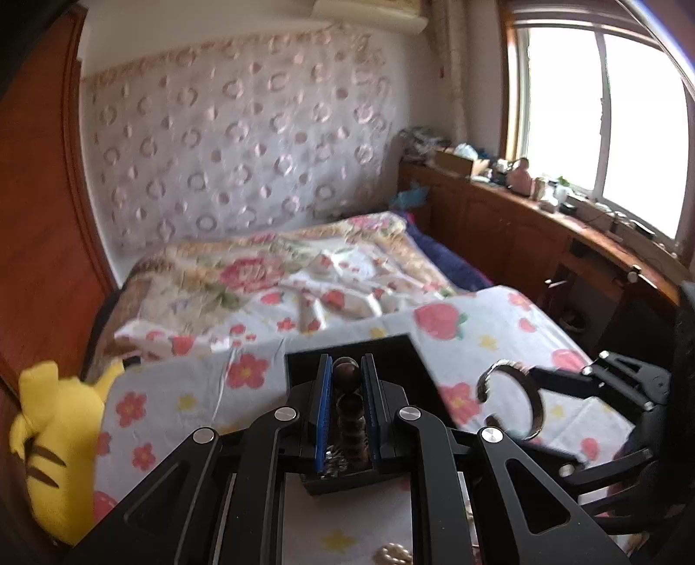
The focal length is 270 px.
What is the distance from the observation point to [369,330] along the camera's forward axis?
1.172 feet

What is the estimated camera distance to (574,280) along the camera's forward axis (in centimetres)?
99.5

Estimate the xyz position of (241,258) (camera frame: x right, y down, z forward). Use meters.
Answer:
(-0.460, -0.161, 1.096)

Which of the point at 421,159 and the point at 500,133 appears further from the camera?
the point at 421,159

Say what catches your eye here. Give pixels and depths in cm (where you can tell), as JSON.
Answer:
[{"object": "brown wooden bead bracelet", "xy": [346, 404]}, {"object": "yellow plush toy", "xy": [56, 439]}, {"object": "box", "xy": [391, 351], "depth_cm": 26.8}]

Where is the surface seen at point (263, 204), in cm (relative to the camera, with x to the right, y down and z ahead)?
(-62.3, -67.6, 185.3)

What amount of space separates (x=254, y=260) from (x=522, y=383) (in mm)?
1088

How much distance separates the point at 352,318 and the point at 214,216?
1537mm

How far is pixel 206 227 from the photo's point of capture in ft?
5.753

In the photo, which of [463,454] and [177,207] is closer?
[463,454]

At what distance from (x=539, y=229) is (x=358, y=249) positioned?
945mm

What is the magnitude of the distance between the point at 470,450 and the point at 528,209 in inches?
57.78

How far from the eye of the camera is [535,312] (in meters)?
0.380

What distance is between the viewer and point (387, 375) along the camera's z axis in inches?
10.79

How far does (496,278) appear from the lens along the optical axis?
1.447 meters

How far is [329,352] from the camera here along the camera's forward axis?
0.831ft

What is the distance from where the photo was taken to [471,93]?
1.485 m
